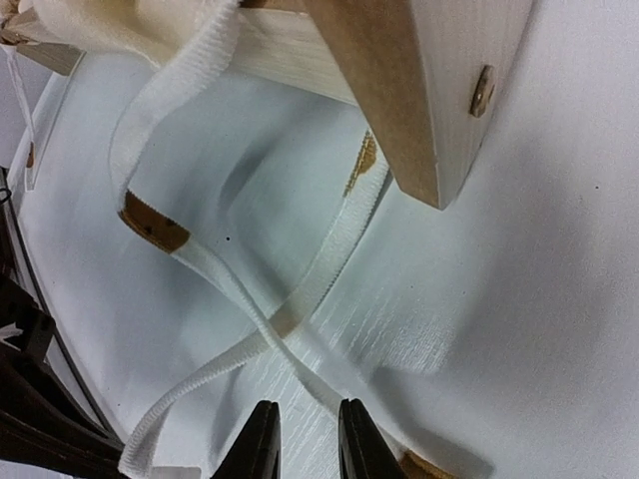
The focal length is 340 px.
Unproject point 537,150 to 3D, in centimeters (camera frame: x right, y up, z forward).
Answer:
(7.8, 3.1, 9.8)

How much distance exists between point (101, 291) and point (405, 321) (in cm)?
18.9

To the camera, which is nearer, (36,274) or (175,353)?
(175,353)

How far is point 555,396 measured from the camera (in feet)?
0.27

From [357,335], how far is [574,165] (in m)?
0.10

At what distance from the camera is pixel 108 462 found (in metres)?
0.09

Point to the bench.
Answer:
(424, 100)

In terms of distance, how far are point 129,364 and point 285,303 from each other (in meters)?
0.11

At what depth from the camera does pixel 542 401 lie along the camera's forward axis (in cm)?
8.4

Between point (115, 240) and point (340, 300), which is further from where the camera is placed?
point (115, 240)

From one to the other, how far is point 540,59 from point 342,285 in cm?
11.9

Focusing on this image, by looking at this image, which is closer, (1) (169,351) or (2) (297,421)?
(2) (297,421)

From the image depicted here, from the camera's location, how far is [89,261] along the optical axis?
208 millimetres

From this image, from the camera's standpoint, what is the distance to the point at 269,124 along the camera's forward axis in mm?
152

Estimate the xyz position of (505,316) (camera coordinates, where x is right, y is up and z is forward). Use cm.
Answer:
(6.1, -2.4, 9.5)

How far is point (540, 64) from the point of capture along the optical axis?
10.1cm

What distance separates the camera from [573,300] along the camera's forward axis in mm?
86

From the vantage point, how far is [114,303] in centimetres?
18.4
